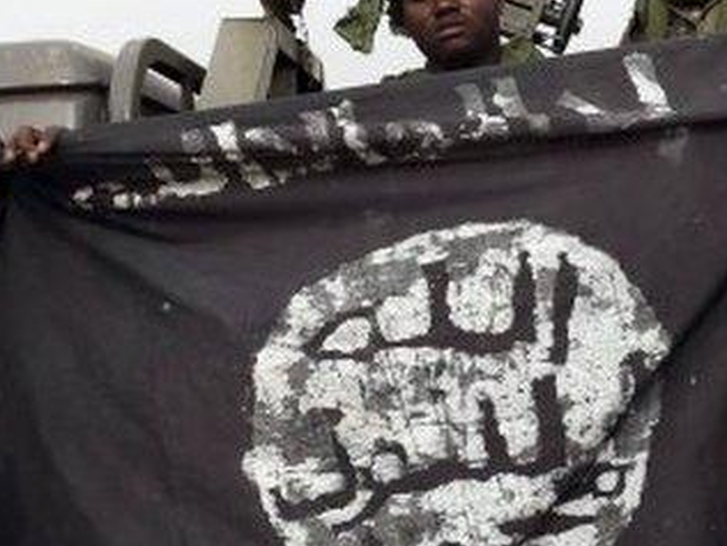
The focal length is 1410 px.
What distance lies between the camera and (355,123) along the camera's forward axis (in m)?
2.44

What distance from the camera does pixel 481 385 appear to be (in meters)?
2.34

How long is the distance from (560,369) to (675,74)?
549 millimetres

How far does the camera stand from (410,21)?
133 inches

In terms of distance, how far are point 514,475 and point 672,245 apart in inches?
18.4

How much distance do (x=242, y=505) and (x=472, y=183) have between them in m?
0.67

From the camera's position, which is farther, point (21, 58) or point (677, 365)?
point (21, 58)

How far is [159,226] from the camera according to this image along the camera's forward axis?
257 centimetres

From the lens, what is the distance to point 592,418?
2.30m

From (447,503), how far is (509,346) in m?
0.28

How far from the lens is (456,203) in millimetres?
2420

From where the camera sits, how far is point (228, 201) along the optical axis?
8.28 feet

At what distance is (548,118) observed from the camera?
239 cm

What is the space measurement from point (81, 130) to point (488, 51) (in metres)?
1.17

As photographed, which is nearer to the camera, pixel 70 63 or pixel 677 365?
pixel 677 365

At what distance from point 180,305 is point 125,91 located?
1.54 ft

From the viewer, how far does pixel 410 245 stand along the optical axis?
241 centimetres

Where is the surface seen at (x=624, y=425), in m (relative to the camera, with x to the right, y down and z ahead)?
(0.43, 0.25, 2.30)

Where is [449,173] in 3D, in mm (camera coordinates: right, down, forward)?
(151, -170, 2433)

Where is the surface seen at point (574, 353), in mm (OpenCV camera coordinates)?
(350, 134, 2321)
